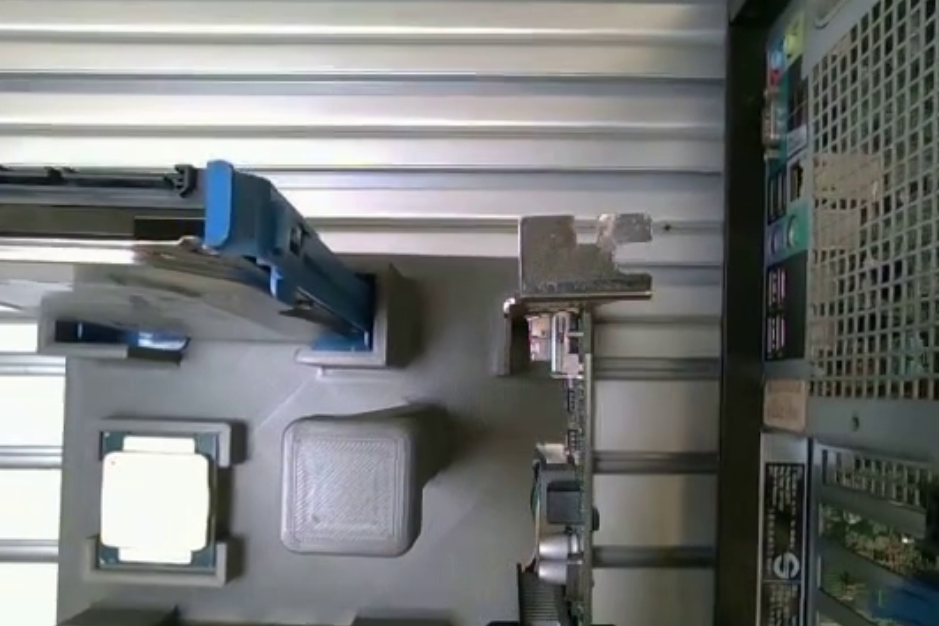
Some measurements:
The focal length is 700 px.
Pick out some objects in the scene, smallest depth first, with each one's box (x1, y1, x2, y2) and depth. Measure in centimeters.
- grey plastic block: [281, 405, 446, 557]; 14.1 cm
- grey plastic block: [37, 311, 184, 366]; 24.2 cm
- grey plastic block: [295, 263, 419, 370]; 25.3 cm
- grey plastic block: [85, 536, 235, 587]; 26.9 cm
- grey plastic block: [97, 417, 244, 469]; 27.0 cm

